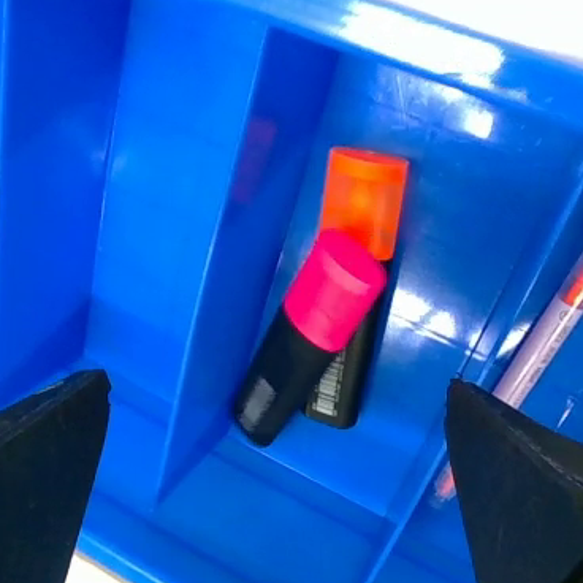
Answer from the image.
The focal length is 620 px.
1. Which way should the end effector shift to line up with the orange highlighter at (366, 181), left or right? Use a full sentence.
The side of the gripper that the orange highlighter at (366, 181) is on is the right.
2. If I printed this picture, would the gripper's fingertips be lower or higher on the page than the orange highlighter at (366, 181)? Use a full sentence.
In the picture, the gripper's fingertips appear lower than the orange highlighter at (366, 181).
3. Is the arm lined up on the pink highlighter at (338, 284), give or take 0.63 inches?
No.
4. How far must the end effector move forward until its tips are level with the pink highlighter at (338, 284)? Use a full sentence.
Only counting the approach direction, the pink highlighter at (338, 284) is forward of the fingertip plane by 55 millimetres.
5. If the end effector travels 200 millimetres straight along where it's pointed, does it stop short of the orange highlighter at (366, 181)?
No.
